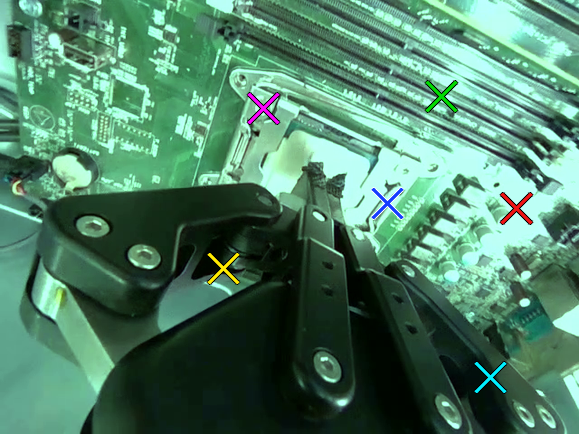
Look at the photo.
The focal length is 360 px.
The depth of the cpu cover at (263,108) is 152 mm.
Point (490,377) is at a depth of 84 mm.
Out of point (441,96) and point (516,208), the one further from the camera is point (516,208).
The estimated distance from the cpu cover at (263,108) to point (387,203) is 74 mm.
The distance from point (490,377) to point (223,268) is 74 mm.
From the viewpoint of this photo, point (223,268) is 107 mm away.
